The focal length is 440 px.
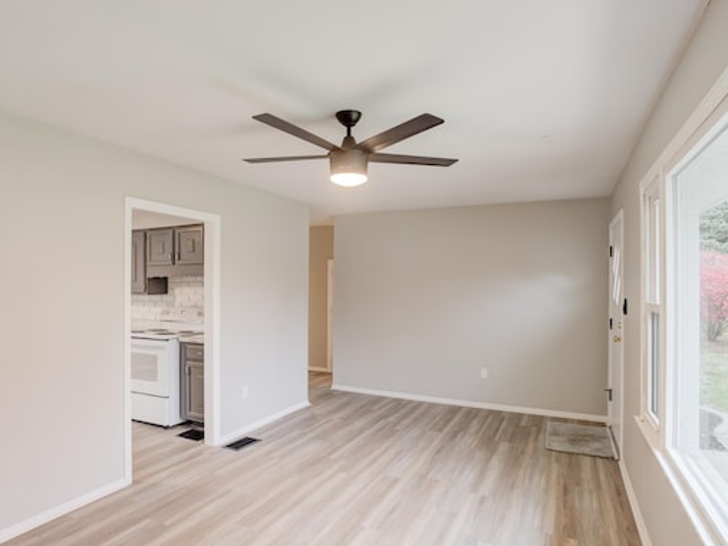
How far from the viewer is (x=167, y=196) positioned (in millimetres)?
3450

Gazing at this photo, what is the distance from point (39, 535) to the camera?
2.43 m

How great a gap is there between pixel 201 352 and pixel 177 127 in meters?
2.41

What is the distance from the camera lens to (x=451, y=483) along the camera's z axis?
11.0 ft

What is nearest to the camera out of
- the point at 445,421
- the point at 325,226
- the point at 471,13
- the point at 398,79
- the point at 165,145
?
the point at 471,13

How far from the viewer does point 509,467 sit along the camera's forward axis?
366cm

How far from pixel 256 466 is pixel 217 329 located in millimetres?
1232

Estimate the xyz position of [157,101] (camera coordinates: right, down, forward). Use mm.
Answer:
(-1106, -914, 2318)

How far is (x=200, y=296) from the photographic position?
5.50 meters

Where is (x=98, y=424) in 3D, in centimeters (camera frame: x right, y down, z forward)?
(-181, 103, 290)

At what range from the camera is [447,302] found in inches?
223

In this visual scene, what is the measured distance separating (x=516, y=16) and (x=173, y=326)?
16.5 ft

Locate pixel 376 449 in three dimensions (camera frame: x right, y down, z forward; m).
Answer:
(0.11, 1.59, 4.01)

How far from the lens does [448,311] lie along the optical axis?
5.65 metres

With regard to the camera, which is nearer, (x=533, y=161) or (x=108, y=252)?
(x=108, y=252)

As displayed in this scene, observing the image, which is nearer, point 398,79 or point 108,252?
point 398,79

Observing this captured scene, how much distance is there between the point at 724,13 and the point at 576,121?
4.16 feet

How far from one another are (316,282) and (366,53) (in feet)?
18.9

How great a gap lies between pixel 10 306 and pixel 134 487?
5.06ft

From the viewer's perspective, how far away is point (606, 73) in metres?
2.12

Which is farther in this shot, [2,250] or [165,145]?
[165,145]

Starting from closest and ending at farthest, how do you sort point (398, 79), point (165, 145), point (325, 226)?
point (398, 79) → point (165, 145) → point (325, 226)

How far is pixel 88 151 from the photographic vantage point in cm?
286
